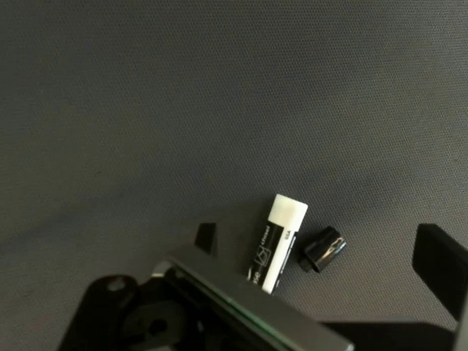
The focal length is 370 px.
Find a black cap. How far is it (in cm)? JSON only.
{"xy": [327, 243], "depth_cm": 22.4}
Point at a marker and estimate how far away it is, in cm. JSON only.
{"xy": [287, 213], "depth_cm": 21.4}
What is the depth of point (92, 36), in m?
0.181
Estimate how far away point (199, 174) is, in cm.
20.1
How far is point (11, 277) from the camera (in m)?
0.178
